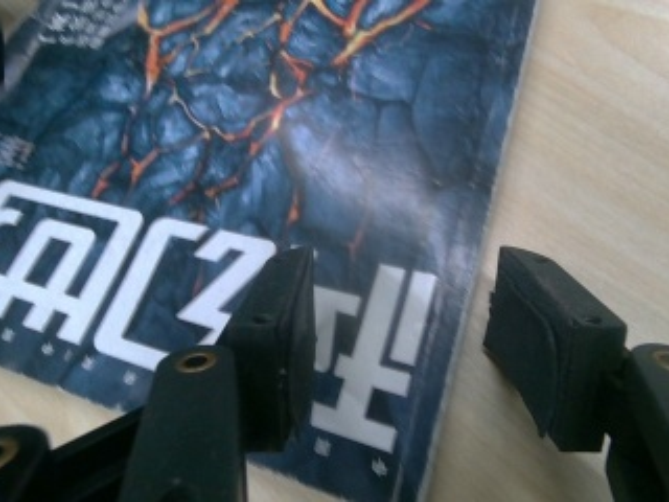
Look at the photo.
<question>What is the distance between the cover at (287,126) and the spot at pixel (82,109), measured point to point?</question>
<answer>8.1 cm</answer>
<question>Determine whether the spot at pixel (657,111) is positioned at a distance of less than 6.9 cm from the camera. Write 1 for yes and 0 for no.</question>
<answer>0</answer>
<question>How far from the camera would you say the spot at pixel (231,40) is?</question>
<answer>14.8 cm</answer>
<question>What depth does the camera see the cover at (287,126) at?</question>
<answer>12.2 cm</answer>
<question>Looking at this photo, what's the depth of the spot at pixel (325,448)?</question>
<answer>8.7 cm</answer>
